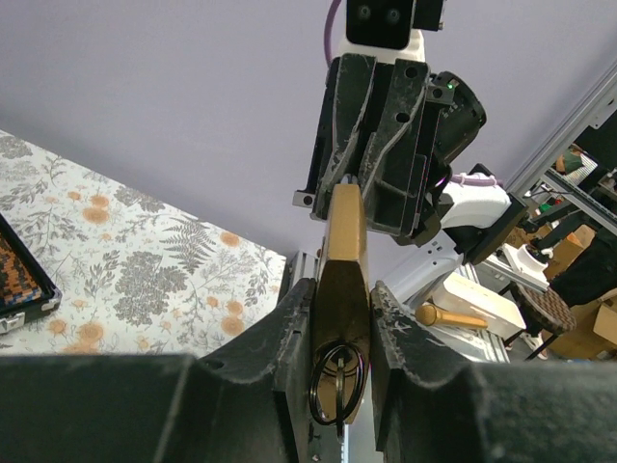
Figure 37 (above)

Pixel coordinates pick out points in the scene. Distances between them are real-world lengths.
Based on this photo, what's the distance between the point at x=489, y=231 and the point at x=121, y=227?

approximately 60.8cm

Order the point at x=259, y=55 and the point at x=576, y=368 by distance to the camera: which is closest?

the point at x=576, y=368

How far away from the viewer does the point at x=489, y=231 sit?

approximately 58.7cm

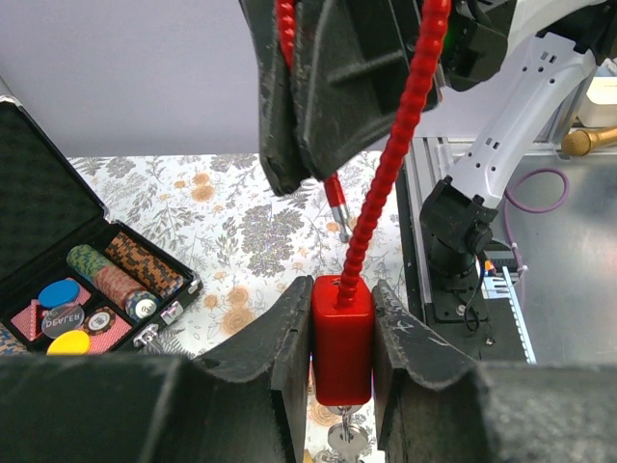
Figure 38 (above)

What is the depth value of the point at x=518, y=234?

approximately 62.8cm

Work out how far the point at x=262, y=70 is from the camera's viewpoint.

approximately 13.0cm

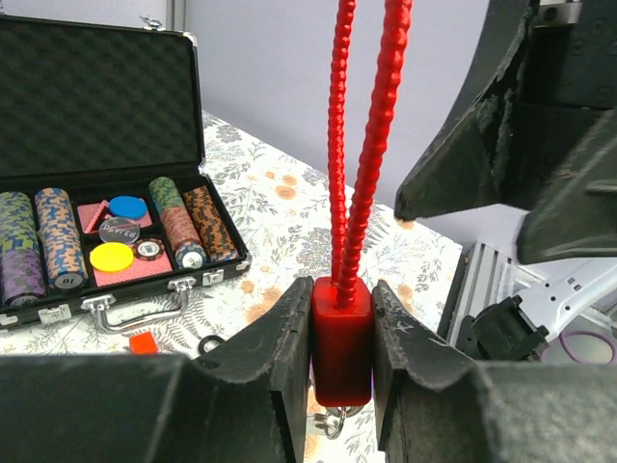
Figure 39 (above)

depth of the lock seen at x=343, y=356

approximately 11.7cm

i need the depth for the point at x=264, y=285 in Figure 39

approximately 61.8cm

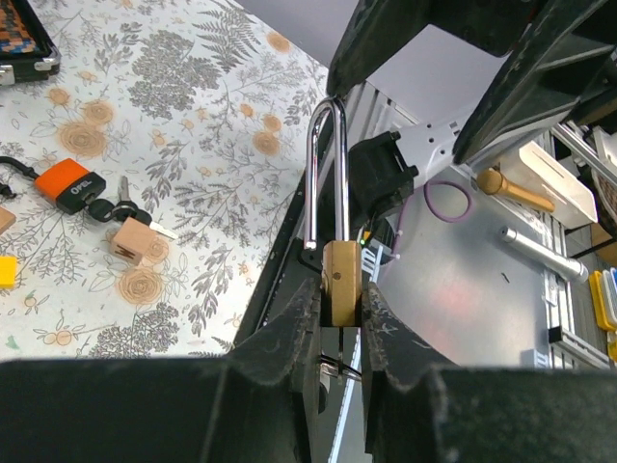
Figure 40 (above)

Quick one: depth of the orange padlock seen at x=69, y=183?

approximately 41.7cm

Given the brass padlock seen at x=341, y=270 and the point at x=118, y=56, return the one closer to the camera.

the brass padlock seen at x=341, y=270

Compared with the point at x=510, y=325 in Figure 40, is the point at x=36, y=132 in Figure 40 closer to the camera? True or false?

true

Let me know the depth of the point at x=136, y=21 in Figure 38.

approximately 69.6cm

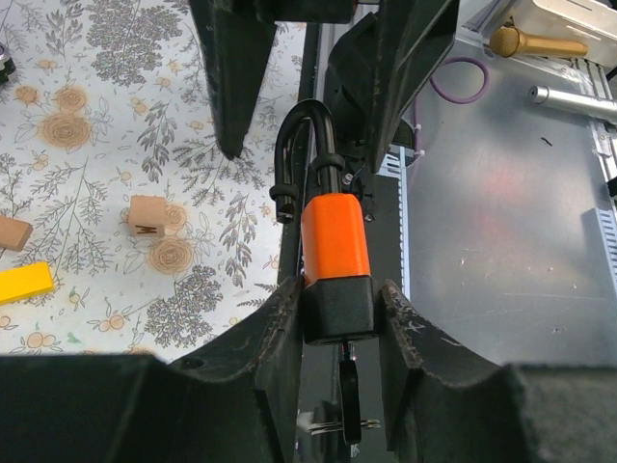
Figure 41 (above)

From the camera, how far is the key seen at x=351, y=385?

approximately 11.2cm

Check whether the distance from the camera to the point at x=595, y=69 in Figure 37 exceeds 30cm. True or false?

true

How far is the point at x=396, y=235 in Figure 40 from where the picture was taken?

approximately 62.5cm

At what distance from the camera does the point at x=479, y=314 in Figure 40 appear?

approximately 64.6cm

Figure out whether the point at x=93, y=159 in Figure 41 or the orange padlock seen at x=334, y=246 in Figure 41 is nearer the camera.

the orange padlock seen at x=334, y=246 in Figure 41

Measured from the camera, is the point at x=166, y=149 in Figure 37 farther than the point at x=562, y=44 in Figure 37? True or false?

true

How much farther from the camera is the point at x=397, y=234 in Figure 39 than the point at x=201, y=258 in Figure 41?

34.5cm

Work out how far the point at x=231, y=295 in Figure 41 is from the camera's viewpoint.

approximately 42.0cm

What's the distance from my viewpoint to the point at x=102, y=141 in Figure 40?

approximately 47.4cm

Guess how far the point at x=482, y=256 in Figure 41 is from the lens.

approximately 51.6cm

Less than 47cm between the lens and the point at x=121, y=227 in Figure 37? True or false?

false

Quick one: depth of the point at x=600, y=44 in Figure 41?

approximately 75.8cm

